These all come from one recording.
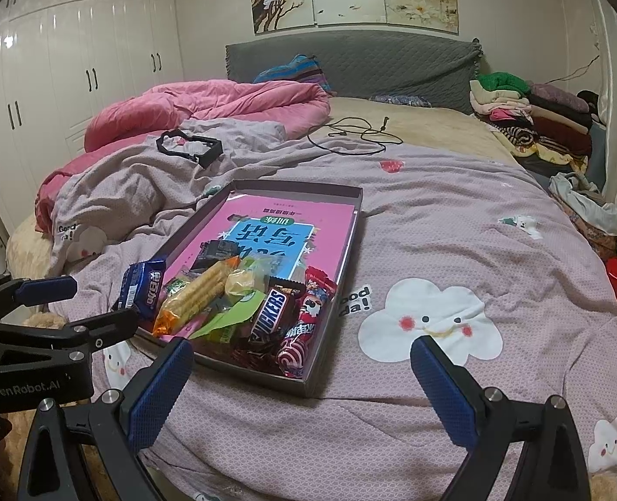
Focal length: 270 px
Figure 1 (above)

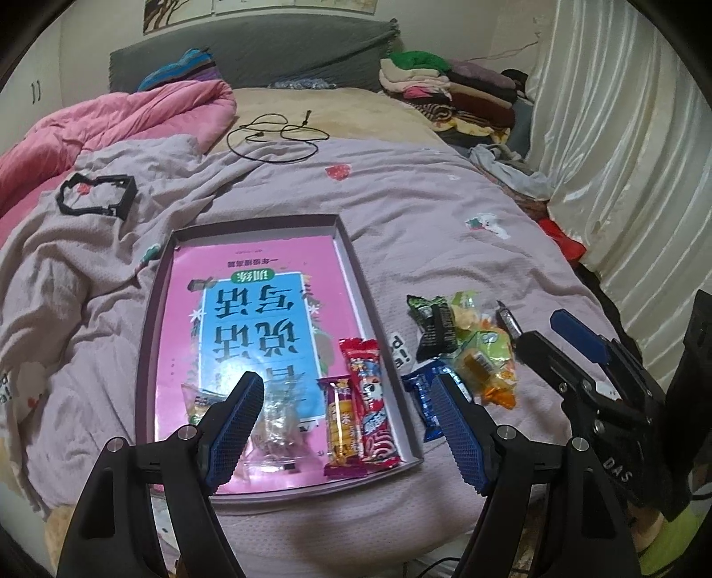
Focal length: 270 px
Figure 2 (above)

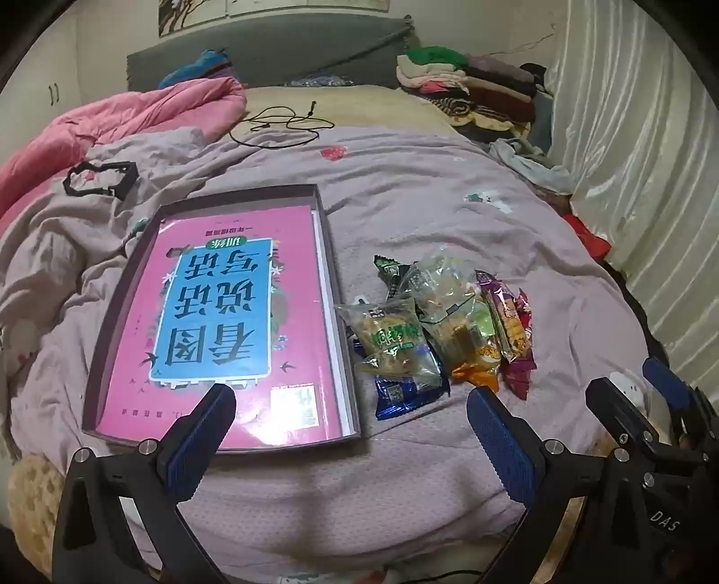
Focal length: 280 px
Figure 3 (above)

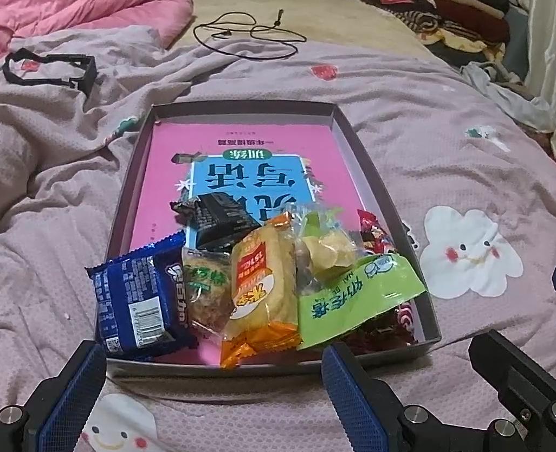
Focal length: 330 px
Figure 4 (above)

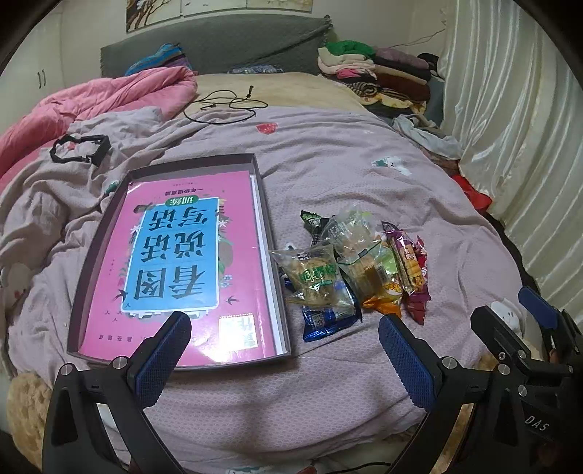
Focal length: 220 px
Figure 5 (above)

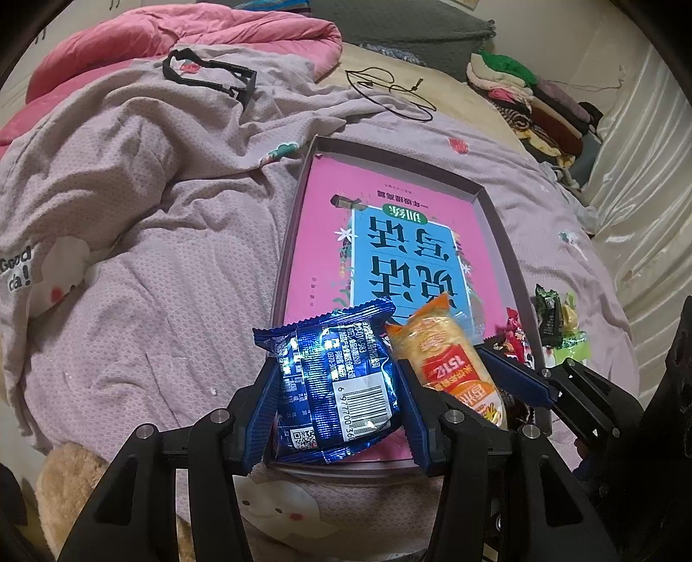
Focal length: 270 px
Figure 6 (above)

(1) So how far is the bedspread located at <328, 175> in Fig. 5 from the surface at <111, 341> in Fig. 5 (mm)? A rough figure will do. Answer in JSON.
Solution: {"result_mm": 384}
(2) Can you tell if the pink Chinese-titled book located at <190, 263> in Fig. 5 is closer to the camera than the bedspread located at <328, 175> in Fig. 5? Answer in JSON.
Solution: {"result": true}
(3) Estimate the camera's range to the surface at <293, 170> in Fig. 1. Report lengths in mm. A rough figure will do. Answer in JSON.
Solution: {"result_mm": 522}
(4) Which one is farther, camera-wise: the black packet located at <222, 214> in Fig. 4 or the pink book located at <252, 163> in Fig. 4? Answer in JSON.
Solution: {"result": "pink book"}
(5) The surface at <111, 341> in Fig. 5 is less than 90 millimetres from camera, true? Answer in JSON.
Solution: {"result": false}
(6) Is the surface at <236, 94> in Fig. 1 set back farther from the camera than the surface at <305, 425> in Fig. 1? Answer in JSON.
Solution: {"result": true}
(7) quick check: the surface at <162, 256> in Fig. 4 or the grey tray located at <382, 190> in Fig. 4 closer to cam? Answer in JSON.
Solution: {"result": "surface at <162, 256> in Fig. 4"}
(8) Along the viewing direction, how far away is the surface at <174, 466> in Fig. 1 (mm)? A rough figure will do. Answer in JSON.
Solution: {"result_mm": 155}
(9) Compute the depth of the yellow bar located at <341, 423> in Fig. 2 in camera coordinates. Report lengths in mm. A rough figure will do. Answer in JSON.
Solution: {"result_mm": 200}
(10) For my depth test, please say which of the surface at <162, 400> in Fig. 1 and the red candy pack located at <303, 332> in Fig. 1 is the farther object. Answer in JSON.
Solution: {"result": "red candy pack located at <303, 332> in Fig. 1"}
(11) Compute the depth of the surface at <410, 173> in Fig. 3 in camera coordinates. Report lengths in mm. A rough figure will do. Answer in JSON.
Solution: {"result_mm": 435}
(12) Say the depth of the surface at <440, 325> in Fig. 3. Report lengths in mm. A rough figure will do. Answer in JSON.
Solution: {"result_mm": 200}
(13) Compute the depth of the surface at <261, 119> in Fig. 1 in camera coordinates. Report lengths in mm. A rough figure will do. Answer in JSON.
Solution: {"result_mm": 807}
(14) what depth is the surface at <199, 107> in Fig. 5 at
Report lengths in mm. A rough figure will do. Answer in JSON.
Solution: {"result_mm": 644}
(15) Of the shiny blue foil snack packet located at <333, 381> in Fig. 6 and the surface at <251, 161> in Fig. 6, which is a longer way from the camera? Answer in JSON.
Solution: {"result": "surface at <251, 161> in Fig. 6"}
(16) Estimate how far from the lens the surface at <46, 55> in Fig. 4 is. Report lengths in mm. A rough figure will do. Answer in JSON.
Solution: {"result_mm": 376}
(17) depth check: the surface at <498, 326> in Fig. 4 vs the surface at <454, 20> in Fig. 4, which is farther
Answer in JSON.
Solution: {"result": "surface at <454, 20> in Fig. 4"}
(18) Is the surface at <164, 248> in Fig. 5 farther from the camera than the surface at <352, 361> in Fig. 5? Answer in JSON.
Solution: {"result": true}
